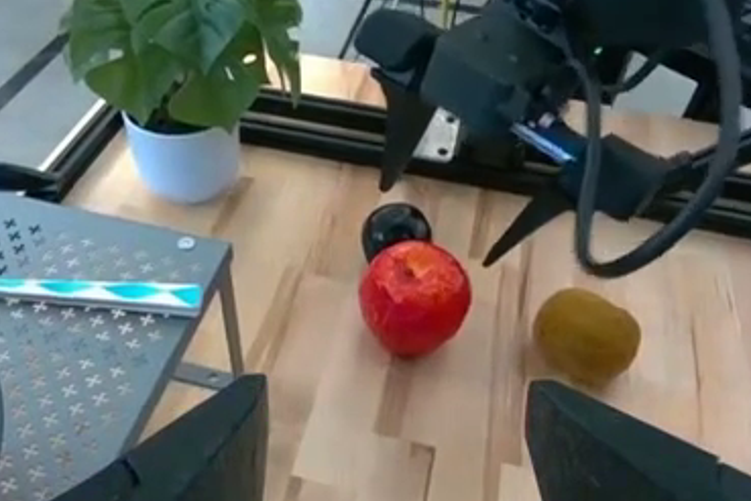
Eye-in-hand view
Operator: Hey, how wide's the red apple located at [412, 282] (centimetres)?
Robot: Roughly 7.6 cm.
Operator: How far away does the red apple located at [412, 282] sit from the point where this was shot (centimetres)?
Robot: Its depth is about 44.9 cm.
